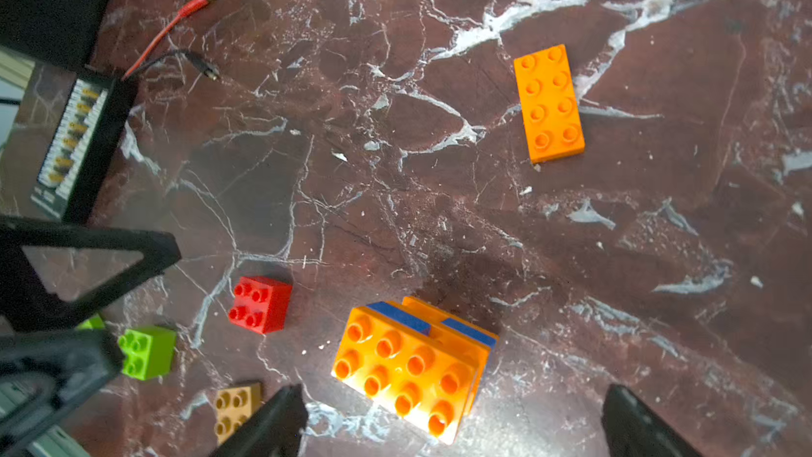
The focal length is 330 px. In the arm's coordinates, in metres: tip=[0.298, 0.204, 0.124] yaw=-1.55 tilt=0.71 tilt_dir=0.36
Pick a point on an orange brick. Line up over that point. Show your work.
Orange brick: at (541, 70)
Spot straight below the gripper: (495, 349)
Error right in the image ≈ 0.030 m
Error up in the image ≈ 0.153 m
Image right, in the arm's axes = (cos(yaw), sin(yaw)) = (cos(-1.55), sin(-1.55)) = (0.021, -1.000)
Image up, in the arm's axes = (-sin(yaw), cos(yaw)) = (1.000, 0.021)
Move = error right × image right + error up × image up = 0.030 × (0.021, -1.000) + 0.153 × (1.000, 0.021) = (0.154, -0.027) m
Goal = tip + move = (0.298, 0.204) + (0.154, -0.027) = (0.452, 0.177) m
Length of the move = √(0.154² + (-0.027)²) = 0.156 m
Lined up already (within 0.02 m)? 0.156 ≥ 0.02, so no
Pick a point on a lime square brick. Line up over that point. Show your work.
Lime square brick: at (147, 344)
Spot straight below the gripper: (495, 349)
Error right in the image ≈ -0.279 m
Error up in the image ≈ -0.014 m
Image right, in the arm's axes = (cos(yaw), sin(yaw)) = (cos(-1.55), sin(-1.55)) = (0.021, -1.000)
Image up, in the arm's axes = (-sin(yaw), cos(yaw)) = (1.000, 0.021)
Move = error right × image right + error up × image up = -0.279 × (0.021, -1.000) + (-0.014) × (1.000, 0.021) = (-0.020, 0.279) m
Goal = tip + move = (0.298, 0.204) + (-0.020, 0.279) = (0.278, 0.483) m
Length of the move = √((-0.020)² + 0.279²) = 0.280 m
Lined up already (within 0.02 m)? 0.280 ≥ 0.02, so no
